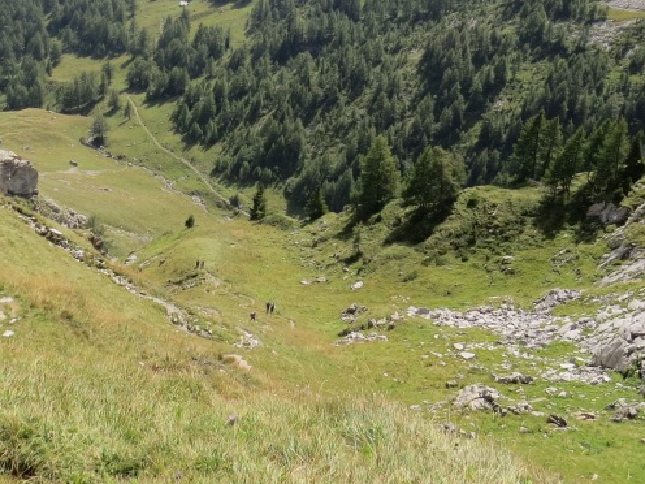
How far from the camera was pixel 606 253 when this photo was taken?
5529cm

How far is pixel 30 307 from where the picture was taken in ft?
71.4

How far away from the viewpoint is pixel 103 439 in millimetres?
9407

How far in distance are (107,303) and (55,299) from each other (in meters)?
4.78

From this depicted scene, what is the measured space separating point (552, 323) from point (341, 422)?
3670 cm

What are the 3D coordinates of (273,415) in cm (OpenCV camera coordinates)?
(-100, 307, 1195)

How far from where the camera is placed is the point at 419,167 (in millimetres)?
67715

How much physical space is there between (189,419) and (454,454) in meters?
4.29

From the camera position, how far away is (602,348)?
39006 millimetres

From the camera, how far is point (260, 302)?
56.9 metres

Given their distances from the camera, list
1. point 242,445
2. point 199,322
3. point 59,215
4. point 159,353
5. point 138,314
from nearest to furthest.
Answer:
point 242,445 → point 159,353 → point 138,314 → point 199,322 → point 59,215

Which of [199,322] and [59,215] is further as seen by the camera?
[59,215]

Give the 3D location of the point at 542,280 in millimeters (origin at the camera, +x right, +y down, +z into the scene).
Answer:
(16672, 2529, 55326)

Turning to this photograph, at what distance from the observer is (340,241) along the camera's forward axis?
73.1 m

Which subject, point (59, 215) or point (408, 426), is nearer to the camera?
point (408, 426)

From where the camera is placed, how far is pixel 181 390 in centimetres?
1424

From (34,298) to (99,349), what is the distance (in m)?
4.03

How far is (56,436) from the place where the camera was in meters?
9.02

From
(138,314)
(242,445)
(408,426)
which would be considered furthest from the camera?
(138,314)

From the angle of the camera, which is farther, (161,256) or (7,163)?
(161,256)

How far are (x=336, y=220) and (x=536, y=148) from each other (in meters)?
23.4

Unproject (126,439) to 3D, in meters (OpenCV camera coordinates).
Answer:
(-3.08, 3.02, 9.78)

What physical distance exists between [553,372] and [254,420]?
2983 cm
